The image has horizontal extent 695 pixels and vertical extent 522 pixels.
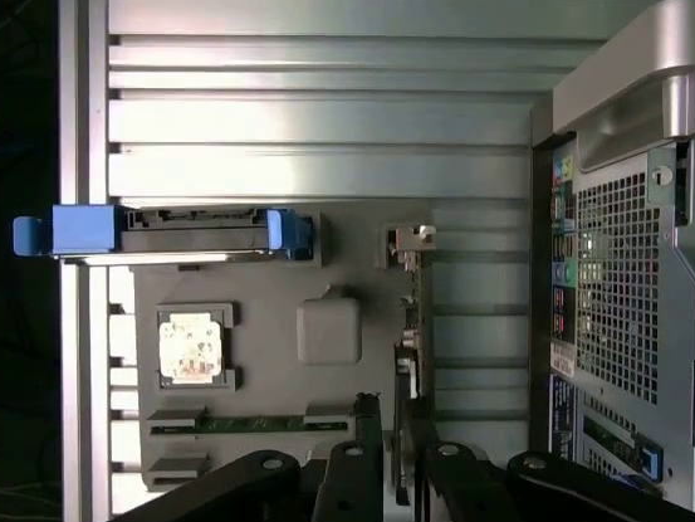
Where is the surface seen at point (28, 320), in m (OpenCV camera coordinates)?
(-0.772, 0.144, 1.212)

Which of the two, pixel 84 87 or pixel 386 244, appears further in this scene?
pixel 84 87

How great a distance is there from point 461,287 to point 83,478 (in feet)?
1.051

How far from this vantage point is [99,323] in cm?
37.5

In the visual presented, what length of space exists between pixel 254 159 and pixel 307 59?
0.273 ft

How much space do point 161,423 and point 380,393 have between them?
0.155 meters

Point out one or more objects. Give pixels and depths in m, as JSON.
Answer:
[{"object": "gpu", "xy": [407, 347], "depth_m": 0.296}]

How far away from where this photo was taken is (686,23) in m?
0.197

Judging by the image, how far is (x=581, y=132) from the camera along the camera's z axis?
1.003ft

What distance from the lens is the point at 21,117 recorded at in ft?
3.986

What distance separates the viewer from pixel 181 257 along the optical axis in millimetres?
220

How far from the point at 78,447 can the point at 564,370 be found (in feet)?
1.177

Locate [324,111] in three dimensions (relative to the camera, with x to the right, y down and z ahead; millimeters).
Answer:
(-16, -110, 367)

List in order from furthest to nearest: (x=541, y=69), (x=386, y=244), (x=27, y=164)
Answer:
(x=27, y=164)
(x=541, y=69)
(x=386, y=244)

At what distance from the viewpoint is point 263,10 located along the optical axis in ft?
1.209

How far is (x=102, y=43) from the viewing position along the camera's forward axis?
37.4 centimetres

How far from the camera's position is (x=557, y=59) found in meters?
0.358

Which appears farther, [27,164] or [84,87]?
[27,164]
